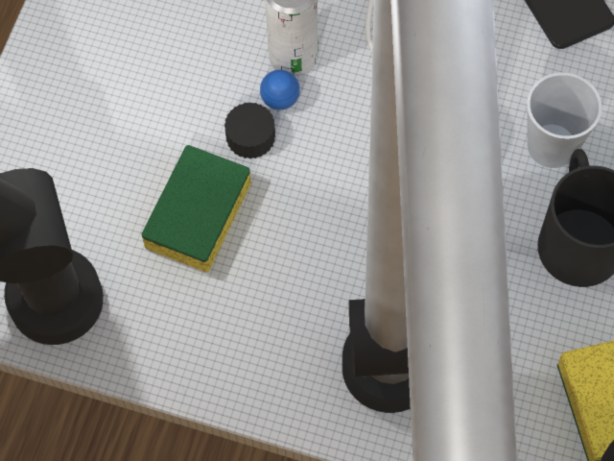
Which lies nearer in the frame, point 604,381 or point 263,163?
point 604,381

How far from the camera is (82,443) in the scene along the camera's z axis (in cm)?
237.9

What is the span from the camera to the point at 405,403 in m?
1.475

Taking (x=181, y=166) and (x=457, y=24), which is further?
(x=181, y=166)

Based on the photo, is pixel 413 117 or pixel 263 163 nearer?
pixel 413 117

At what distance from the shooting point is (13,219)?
1.317 m

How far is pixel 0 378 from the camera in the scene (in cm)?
242.2

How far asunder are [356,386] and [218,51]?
0.418 metres

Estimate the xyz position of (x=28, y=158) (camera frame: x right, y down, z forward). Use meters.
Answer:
(-0.294, -0.075, 1.616)

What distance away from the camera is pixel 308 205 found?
1591 mm

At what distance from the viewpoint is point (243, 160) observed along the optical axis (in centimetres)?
161.2

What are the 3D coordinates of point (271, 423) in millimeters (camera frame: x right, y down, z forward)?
(-35, 188, 1498)

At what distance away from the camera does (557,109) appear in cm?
159.8

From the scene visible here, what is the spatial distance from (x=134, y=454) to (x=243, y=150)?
907 mm

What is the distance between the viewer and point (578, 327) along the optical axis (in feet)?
5.034

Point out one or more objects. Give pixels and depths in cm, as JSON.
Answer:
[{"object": "sponge", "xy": [197, 208], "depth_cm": 155.4}, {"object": "mug", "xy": [583, 221], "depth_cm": 157.6}]

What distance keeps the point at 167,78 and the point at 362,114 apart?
0.702 feet

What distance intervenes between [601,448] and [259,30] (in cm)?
58.4
